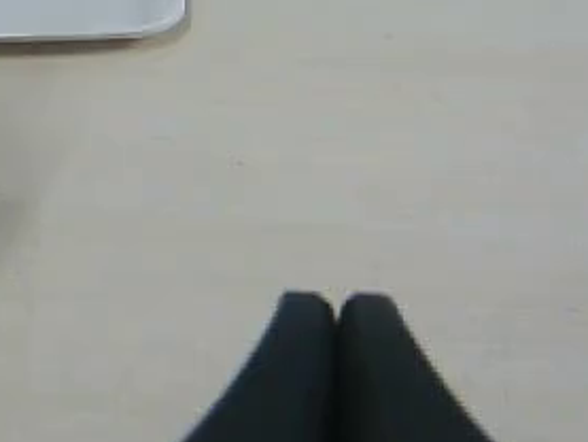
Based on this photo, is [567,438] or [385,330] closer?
[385,330]

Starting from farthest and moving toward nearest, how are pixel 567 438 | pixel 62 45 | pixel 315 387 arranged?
1. pixel 62 45
2. pixel 567 438
3. pixel 315 387

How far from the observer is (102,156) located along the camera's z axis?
479mm

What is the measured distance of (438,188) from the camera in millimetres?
464

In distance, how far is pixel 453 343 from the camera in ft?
1.280

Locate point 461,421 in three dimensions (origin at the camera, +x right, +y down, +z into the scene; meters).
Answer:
(0.014, 0.017, 0.092)

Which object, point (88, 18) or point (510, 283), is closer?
point (510, 283)

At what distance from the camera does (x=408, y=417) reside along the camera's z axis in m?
0.091

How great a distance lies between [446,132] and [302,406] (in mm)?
415

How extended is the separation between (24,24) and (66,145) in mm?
119

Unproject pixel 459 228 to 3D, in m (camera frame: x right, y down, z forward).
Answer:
(0.070, 0.003, 0.443)

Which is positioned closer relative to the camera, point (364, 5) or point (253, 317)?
point (253, 317)

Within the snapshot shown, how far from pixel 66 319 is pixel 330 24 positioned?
25.9 centimetres

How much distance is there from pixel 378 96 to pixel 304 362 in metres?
0.429

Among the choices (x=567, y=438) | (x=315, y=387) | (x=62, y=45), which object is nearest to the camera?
(x=315, y=387)

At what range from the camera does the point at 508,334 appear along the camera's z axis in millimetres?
394

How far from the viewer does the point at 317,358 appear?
4.08 inches

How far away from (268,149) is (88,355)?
0.472 ft

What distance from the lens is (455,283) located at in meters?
0.416

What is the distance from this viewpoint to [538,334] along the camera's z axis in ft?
1.295

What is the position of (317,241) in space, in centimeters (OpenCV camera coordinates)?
(1.0, 0.8, 43.4)

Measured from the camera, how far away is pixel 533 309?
0.405 metres

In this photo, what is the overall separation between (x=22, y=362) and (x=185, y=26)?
0.842ft
